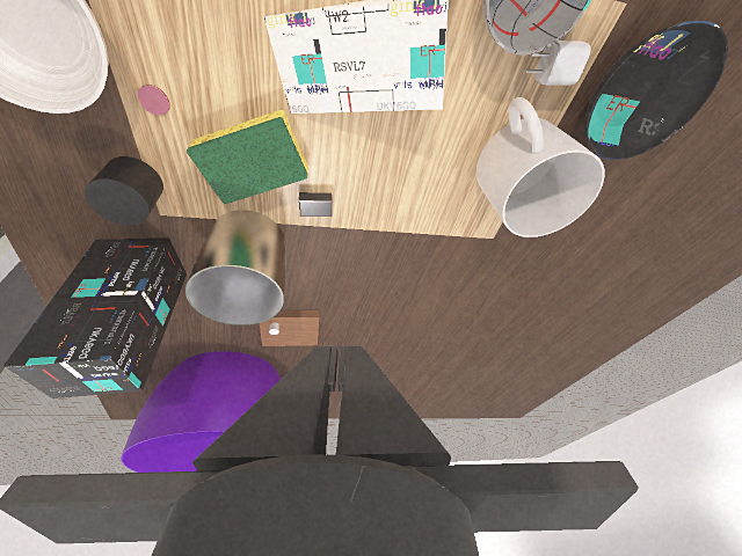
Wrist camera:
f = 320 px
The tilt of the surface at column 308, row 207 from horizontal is 2 deg.
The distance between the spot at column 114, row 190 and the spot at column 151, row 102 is 8.5 centimetres.
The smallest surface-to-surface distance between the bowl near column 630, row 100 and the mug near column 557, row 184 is 1.1 centimetres.
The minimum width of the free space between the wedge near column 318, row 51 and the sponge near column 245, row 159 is 0.5 centimetres.
